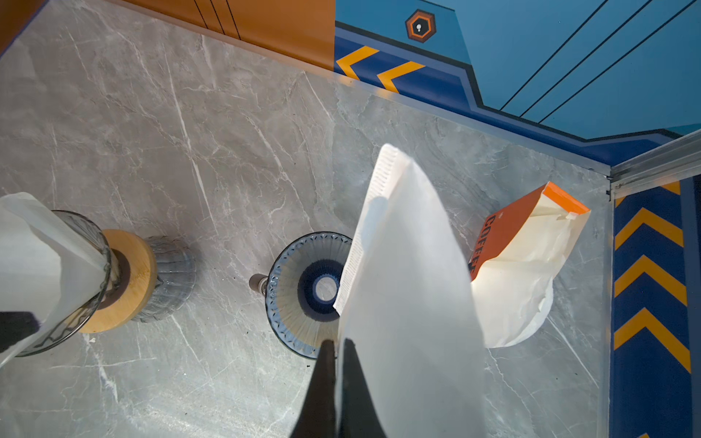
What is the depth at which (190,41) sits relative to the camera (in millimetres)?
472

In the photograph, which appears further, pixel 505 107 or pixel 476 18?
pixel 505 107

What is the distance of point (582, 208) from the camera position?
0.28 meters

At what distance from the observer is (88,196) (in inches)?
15.29

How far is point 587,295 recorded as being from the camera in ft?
1.28

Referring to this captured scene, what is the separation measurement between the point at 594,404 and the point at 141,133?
0.80m

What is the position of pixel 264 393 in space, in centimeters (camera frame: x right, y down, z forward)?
(-10.5, 23.1, 33.4)

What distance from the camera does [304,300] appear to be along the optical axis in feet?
0.80

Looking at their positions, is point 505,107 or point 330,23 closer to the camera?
point 330,23

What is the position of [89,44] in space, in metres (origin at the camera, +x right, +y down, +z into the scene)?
(-0.472, -0.294, 0.458)

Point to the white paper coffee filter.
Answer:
[410,303]

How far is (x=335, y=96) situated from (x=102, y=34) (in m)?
0.46

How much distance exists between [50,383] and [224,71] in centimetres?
50.7

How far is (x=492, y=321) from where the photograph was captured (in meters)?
0.34

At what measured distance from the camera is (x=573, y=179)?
43.9cm

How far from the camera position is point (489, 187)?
428 millimetres

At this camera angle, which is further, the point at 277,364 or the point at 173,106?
the point at 173,106

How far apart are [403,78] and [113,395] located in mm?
637
